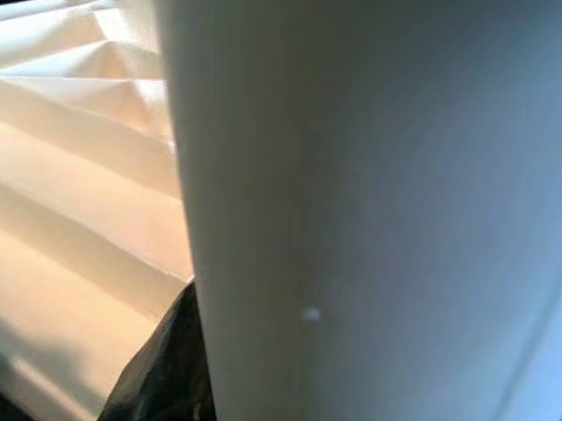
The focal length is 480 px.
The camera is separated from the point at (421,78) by 0.042 meters.
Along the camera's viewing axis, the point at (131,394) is 0.061 meters out.
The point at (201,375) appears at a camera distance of 0.062 meters.
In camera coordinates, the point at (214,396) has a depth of 0.061 meters.
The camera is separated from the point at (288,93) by 0.045 meters.
